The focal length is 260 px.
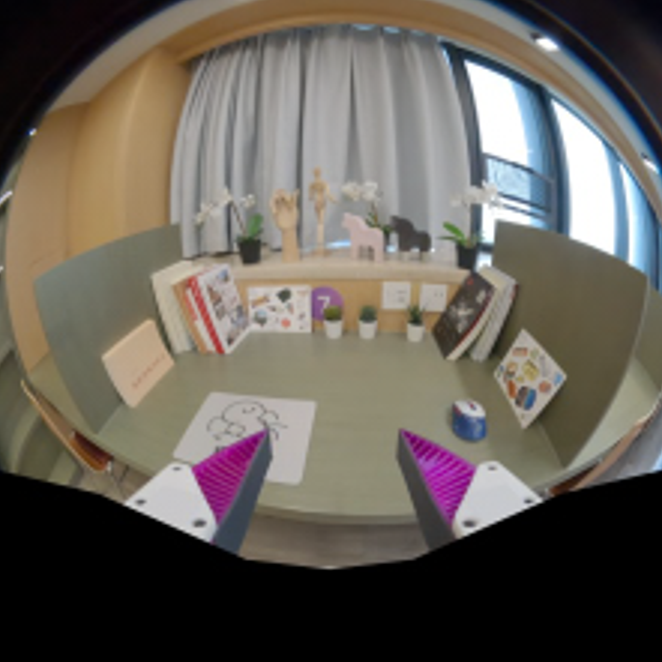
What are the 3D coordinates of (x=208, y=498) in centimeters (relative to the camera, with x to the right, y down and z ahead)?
(-4.8, 6.5, 7.7)

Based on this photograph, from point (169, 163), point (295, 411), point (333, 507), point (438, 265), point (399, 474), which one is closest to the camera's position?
point (333, 507)

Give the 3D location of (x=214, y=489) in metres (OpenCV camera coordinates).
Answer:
(-0.048, 0.066, 0.086)

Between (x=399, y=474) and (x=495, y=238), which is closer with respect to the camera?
(x=399, y=474)

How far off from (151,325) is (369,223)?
2.801ft

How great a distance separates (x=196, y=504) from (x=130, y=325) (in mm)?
692

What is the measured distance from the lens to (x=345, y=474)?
15.17 inches

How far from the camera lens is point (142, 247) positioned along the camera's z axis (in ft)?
1.859

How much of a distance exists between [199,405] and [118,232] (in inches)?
31.15

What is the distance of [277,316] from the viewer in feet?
2.757

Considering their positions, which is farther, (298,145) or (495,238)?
(298,145)

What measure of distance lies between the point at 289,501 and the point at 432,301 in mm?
680

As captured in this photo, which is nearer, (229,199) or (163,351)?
(163,351)

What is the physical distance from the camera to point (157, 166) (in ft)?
2.657

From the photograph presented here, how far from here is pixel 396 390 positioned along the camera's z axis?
1.880 feet

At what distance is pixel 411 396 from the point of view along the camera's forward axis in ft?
1.815

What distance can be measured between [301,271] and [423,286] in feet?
1.239

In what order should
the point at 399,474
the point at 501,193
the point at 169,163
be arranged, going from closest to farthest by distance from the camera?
the point at 399,474 → the point at 169,163 → the point at 501,193

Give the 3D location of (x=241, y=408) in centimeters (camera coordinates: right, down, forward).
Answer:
(-19.4, 16.8, 52.8)

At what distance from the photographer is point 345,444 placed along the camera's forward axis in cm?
44.4

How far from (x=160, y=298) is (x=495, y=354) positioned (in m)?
1.013

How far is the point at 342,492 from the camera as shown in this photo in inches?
13.91

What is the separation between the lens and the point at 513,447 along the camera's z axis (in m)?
0.380
